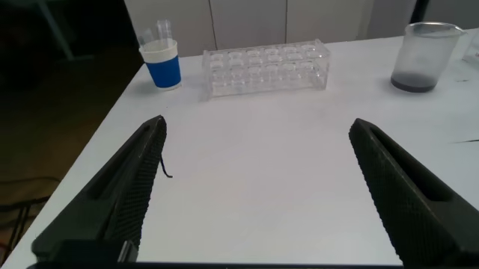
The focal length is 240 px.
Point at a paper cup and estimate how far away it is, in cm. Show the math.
Location: (159, 51)
Edge pixels: (157, 40), (163, 89)
Apparent span = √((163 − 157)² + (89 − 40)²) = 49 px
True span ≈ 10.1 cm
Depth = focal length × true span / apparent span = 240 × 10.1 / 49 = 49.5 cm
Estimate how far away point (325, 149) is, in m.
0.349
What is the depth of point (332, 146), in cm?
35.2
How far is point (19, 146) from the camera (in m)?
1.705
